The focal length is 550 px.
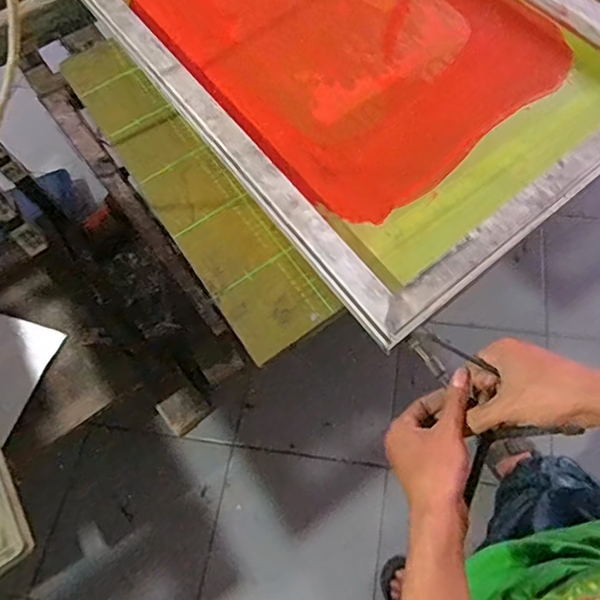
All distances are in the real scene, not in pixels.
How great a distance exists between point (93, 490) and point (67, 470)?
83mm

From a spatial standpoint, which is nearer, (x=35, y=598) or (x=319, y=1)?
(x=319, y=1)

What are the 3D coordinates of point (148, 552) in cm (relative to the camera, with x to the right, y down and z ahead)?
(-37.2, 62.2, 148.1)

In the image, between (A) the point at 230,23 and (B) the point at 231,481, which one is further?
(B) the point at 231,481

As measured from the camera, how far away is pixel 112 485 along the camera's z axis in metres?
1.52

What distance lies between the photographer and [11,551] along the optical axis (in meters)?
0.56

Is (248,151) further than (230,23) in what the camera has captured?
No

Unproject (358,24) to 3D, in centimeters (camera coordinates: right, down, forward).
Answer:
(8.3, -39.4, 74.3)

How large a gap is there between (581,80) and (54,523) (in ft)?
4.91

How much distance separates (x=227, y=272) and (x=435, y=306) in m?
0.25

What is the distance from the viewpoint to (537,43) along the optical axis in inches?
27.26

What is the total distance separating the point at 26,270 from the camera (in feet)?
4.84

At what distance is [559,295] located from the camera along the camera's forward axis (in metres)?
1.63

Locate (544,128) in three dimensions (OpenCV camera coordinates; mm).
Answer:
(301, -211, 636)

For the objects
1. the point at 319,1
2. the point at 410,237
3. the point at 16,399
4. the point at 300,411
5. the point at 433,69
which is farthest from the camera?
the point at 300,411

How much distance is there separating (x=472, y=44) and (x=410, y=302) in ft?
1.31

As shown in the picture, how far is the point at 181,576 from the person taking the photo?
144.8 centimetres

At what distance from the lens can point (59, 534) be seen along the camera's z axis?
148.1 centimetres

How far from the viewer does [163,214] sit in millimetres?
699

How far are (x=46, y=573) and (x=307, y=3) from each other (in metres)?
1.44

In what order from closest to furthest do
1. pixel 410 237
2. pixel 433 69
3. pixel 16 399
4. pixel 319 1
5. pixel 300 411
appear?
pixel 410 237
pixel 433 69
pixel 319 1
pixel 16 399
pixel 300 411

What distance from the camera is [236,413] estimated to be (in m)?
1.56

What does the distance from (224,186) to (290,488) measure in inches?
40.18
